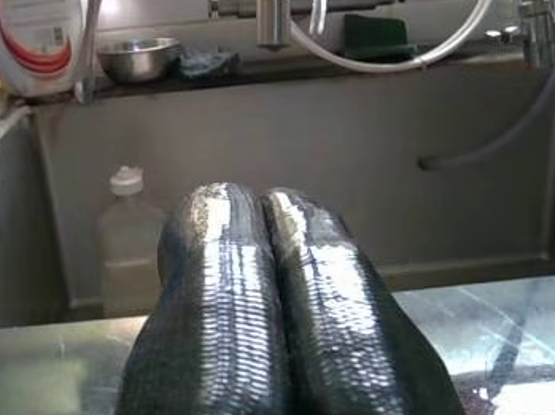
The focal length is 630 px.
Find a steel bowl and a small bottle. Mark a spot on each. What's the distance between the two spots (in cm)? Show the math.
Steel bowl: pixel (143, 61), depth ≈ 60.8 cm
Small bottle: pixel (132, 221), depth ≈ 58.5 cm
Offset across the image ≈ 15.3 cm
Depth offset = 60.8 − 58.5 = 2.3 cm
Total distance = √(offset across the image² + depth offset²) = √(15.3² + 2.3²) = 15.5 cm
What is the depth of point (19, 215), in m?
0.539
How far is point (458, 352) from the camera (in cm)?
18.4
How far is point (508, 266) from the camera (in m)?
0.681
